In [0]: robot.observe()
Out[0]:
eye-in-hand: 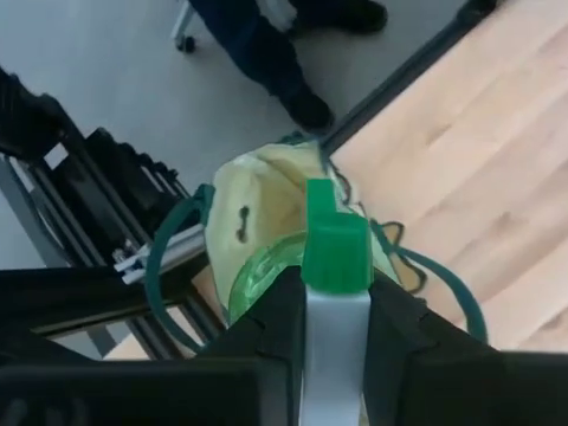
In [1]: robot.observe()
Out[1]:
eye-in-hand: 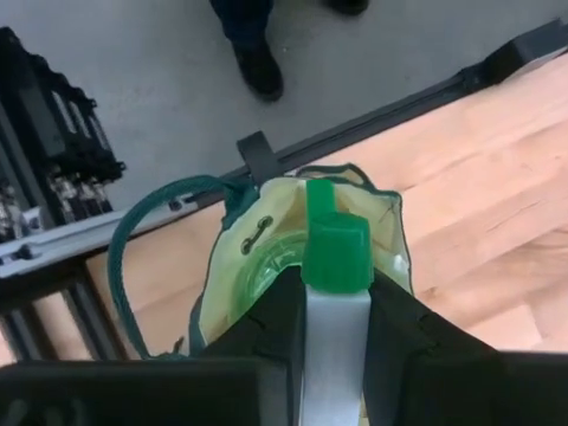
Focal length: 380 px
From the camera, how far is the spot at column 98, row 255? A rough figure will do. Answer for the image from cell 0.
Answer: 16 in.
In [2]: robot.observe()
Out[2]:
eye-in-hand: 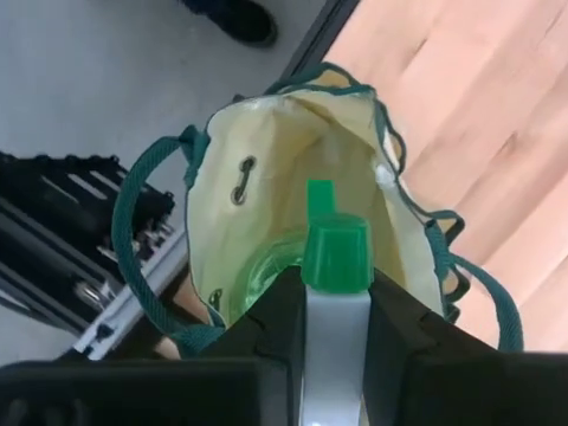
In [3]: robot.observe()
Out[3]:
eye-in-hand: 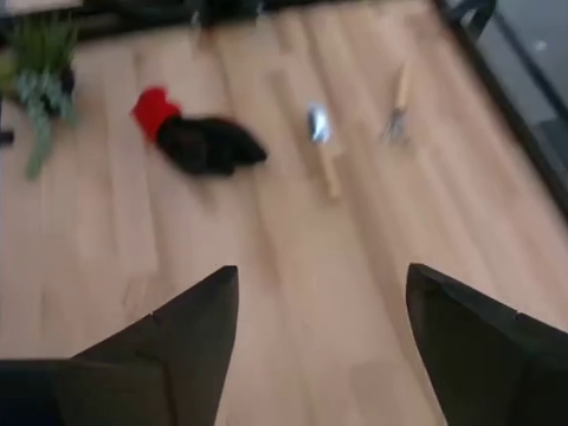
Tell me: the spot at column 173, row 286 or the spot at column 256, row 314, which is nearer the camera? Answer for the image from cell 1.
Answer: The spot at column 256, row 314.
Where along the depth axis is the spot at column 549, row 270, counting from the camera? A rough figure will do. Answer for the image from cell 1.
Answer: 14 in.
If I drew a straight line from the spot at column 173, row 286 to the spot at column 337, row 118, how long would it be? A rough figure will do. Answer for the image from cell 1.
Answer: 37 in.
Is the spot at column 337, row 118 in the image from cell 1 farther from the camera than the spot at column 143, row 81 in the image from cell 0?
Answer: No.
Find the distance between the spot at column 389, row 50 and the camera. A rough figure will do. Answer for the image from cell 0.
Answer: 48 in.
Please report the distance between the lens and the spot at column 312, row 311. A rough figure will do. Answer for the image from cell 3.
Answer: 18 in.
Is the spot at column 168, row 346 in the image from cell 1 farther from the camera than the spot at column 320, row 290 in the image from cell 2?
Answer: Yes.
